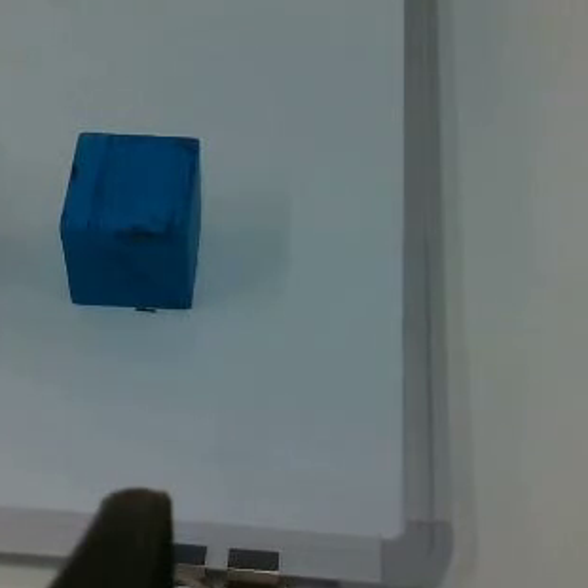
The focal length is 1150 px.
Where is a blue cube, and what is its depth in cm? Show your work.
Pixel: (133, 203)
Edges: (125, 305), (135, 135)
Apparent size = sqrt((135 - 125)^2 + (305 - 135)^2) = 170 px
True size ≈ 6.7 cm
Distance = focal length * true size / apparent size = 1150 * 6.7 / 170 = 45.3 cm
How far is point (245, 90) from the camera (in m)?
0.54
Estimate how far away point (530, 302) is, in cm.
46.3
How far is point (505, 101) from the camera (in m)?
0.54
